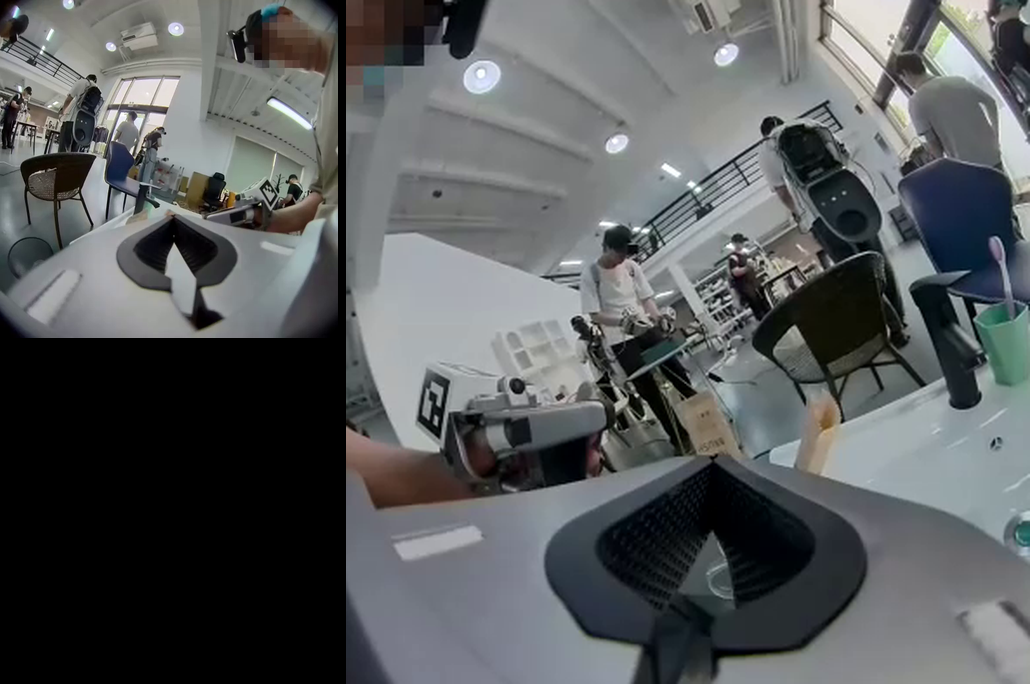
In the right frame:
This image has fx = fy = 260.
estimated depth of point (746,419) (meters): 1.8
point (558,185) z-depth (meters): 5.9
point (501,391) z distance from camera (meters): 0.2
point (709,185) depth value (meters): 5.5
point (923,146) depth value (meters): 2.2
estimated depth of point (958,397) (meters): 0.2
estimated depth of point (722,214) (meters): 5.5
